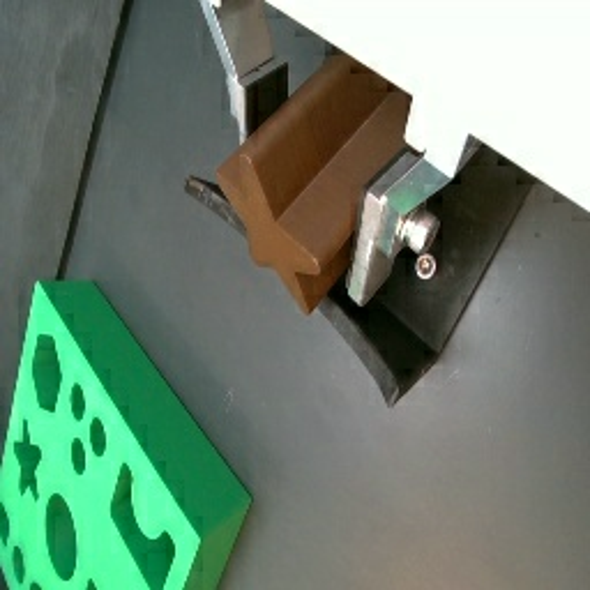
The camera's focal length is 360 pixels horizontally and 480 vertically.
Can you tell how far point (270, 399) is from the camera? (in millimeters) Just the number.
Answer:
239
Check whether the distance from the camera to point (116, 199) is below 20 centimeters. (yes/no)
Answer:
No
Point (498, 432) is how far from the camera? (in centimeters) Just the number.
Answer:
16.9
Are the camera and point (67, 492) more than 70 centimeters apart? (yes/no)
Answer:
No
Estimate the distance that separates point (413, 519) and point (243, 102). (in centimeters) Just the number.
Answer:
17.6
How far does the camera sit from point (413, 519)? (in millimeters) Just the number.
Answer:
191
